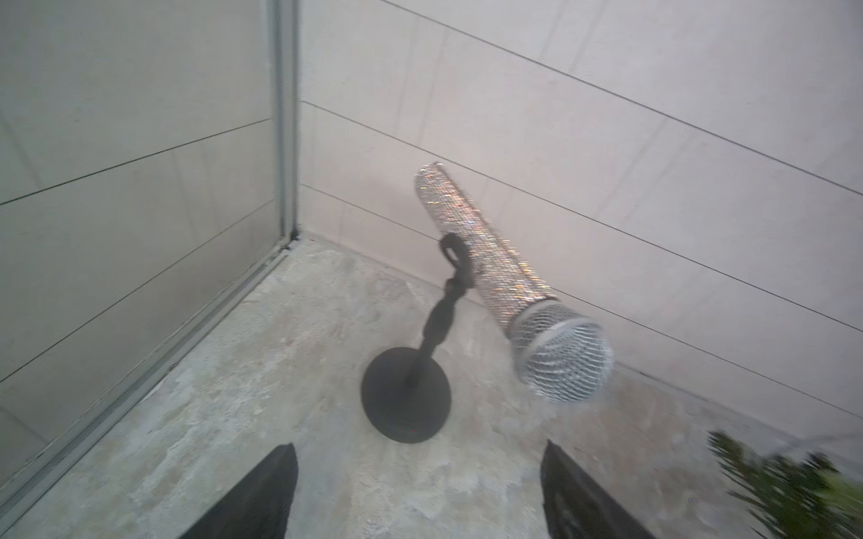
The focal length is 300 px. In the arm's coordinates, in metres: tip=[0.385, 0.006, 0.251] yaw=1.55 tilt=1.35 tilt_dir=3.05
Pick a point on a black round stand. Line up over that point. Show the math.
Black round stand: pixel (406, 395)
Spot straight below the gripper: below the image
Gap right in the image ≈ 0.047 m
Gap up in the image ≈ 0.150 m
Image right, in the arm's axes = (cos(yaw), sin(yaw)) = (cos(1.55), sin(1.55)) = (0.021, 1.000)
Image up, in the arm's axes = (-sin(yaw), cos(yaw)) = (-1.000, 0.021)
Move = gap right × image right + gap up × image up = 0.047 × (0.021, 1.000) + 0.150 × (-1.000, 0.021) = (-0.149, 0.050) m
New position = tip + move = (0.385, 0.006) + (-0.149, 0.050) = (0.236, 0.056) m
Length of the move = √((-0.149)² + 0.050²) = 0.157 m
Lined up before moving (within 0.02 m)? 0.157 ≥ 0.02, so no
